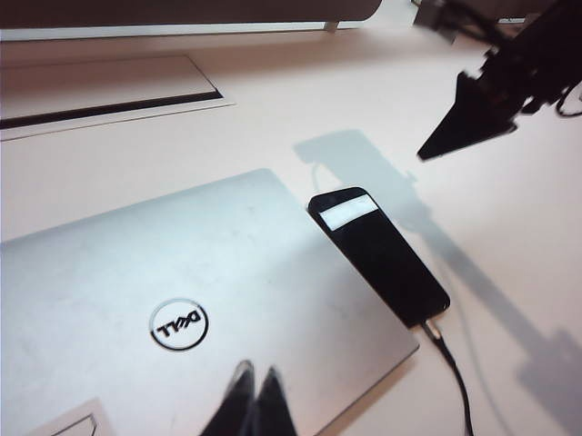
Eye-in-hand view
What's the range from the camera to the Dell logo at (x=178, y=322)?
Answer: Maybe 29.2 cm.
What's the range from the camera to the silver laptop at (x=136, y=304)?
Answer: Maybe 29.1 cm.
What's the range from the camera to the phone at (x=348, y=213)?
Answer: Maybe 43.8 cm.
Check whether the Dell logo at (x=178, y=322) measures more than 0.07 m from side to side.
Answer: no
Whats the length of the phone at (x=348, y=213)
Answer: About 16.1 cm.
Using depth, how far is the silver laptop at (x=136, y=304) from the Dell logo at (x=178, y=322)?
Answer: ~3.1 cm
